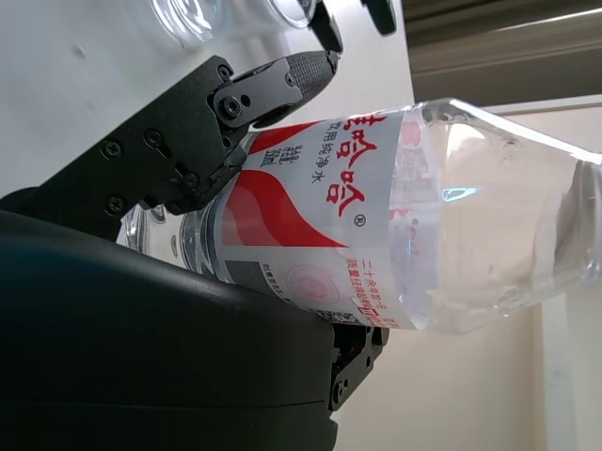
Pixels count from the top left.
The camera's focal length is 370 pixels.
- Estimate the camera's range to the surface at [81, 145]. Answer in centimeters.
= 19.2
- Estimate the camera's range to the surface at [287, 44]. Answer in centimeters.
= 34.3
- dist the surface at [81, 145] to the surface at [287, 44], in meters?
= 0.221
